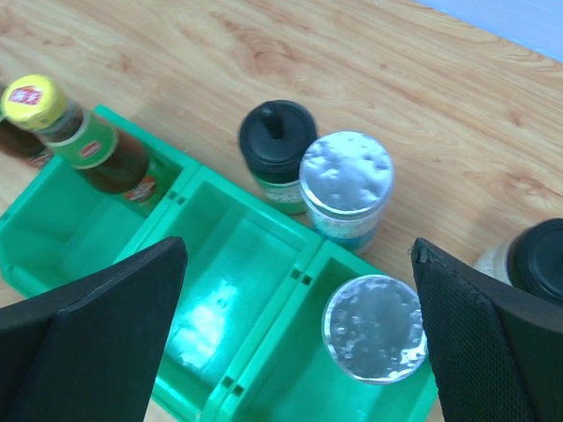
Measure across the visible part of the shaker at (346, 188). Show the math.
Real size ~ 5.6 cm
Opposite edges: (300, 171), (386, 203)
Size in the image = sqrt((386 - 300)**2 + (203 - 171)**2) = 92 px
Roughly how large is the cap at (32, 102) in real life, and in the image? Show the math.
Real size ~ 3.3 cm
Opposite edges: (12, 121), (55, 83)
Size in the image = sqrt((55 - 12)**2 + (121 - 83)**2) = 57 px
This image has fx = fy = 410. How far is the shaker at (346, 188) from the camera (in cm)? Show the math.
Distance from the camera = focal length * real size / size in the image = 410 * 5.6 / 92 = 25.0 cm
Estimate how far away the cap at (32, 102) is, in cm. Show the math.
Distance from the camera = focal length * real size / size in the image = 410 * 3.3 / 57 = 23.7 cm
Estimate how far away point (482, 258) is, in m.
0.35
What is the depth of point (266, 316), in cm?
29.6
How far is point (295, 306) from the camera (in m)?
0.29
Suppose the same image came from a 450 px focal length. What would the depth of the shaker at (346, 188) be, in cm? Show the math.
Distance from the camera = focal length * real size / size in the image = 450 * 5.6 / 92 = 27.4 cm
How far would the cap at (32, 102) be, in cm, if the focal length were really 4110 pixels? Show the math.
Distance from the camera = focal length * real size / size in the image = 4110 * 3.3 / 57 = 237.9 cm
